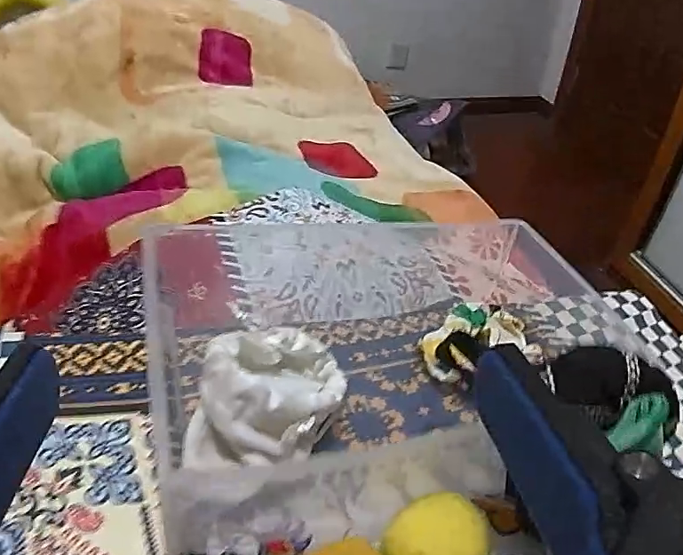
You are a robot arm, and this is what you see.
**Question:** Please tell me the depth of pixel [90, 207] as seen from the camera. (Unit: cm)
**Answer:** Approximately 49.3cm.

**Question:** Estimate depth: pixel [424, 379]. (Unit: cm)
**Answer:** 33.5cm from the camera.

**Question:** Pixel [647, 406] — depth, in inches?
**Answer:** Close to 8.0in.

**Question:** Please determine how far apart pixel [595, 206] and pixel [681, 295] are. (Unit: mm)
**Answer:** Around 596mm.

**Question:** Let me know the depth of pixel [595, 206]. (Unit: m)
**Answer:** It's about 1.806m away.

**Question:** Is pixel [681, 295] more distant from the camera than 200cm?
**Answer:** no

